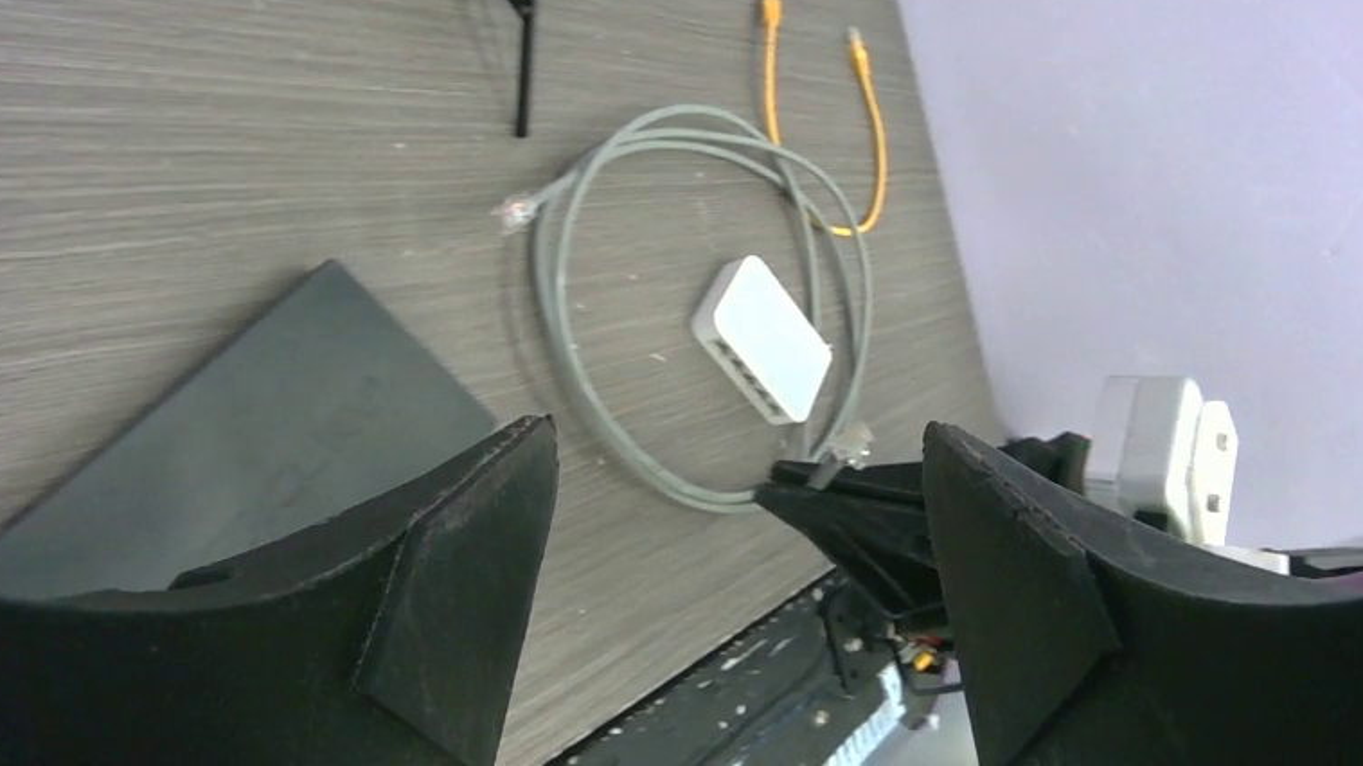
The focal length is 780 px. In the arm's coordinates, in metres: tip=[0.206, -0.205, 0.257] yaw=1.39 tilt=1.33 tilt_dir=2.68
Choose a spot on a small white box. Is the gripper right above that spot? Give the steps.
Small white box: at (757, 335)
Going straight down, the gripper lands at: (276, 518)
Offset right in the image: about 0.253 m
Offset up in the image: about 0.135 m
Image right, in the arm's axes = (cos(yaw), sin(yaw)) = (cos(1.39), sin(1.39)) = (0.180, 0.984)
Image up, in the arm's axes = (-sin(yaw), cos(yaw)) = (-0.984, 0.180)
Move = offset right * image right + offset up * image up = 0.253 * (0.180, 0.984) + 0.135 * (-0.984, 0.180) = (-0.087, 0.273) m
New position = tip + move = (0.206, -0.205) + (-0.087, 0.273) = (0.119, 0.068) m
Distance to move = sqrt((-0.087)^2 + 0.273^2) = 0.287 m
Lined up (within 0.02 m)? 0.287 >= 0.02, so no
